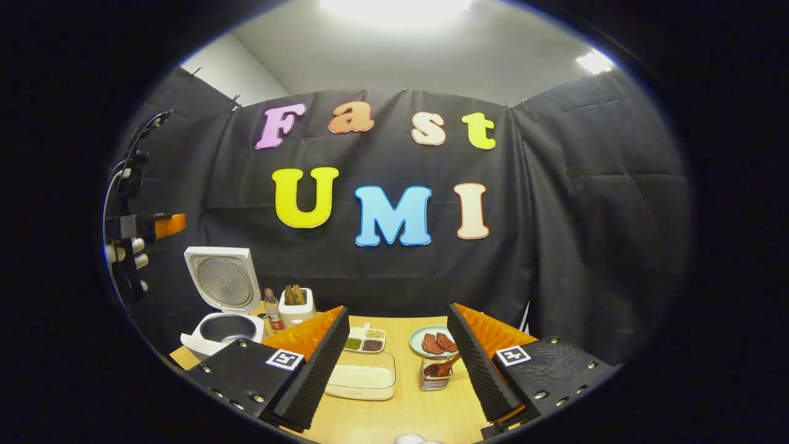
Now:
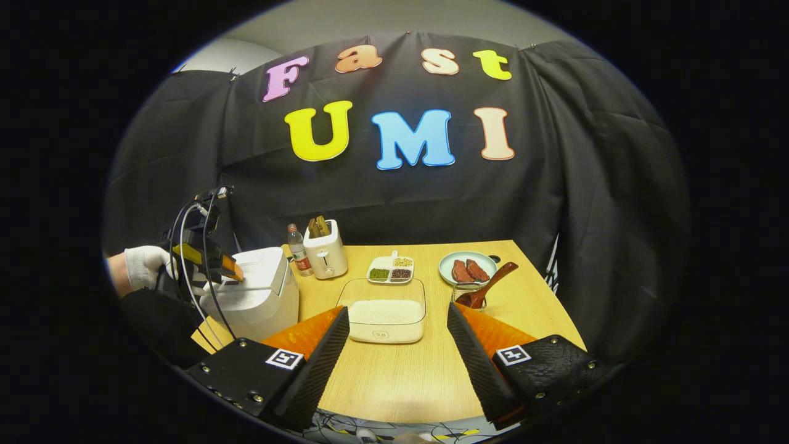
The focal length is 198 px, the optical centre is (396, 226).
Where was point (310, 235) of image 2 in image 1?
[286, 302]
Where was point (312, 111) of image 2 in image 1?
[299, 173]
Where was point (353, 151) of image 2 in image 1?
[335, 221]
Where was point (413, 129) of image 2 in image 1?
[393, 207]
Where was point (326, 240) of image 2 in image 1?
[301, 309]
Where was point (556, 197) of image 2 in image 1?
[528, 270]
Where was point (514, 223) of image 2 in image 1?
[484, 297]
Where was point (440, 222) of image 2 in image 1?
[412, 297]
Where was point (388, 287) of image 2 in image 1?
[360, 355]
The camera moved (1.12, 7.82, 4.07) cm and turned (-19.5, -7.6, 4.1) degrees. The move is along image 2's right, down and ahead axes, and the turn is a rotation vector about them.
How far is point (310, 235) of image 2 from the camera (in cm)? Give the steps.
Same point in image 1: (286, 302)
Lens distortion: too large to triangulate
Depth by eye ≈ 63.1 cm
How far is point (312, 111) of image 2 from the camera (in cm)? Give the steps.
Same point in image 1: (299, 173)
Lens distortion: too large to triangulate
Depth by eye ≈ 69.1 cm
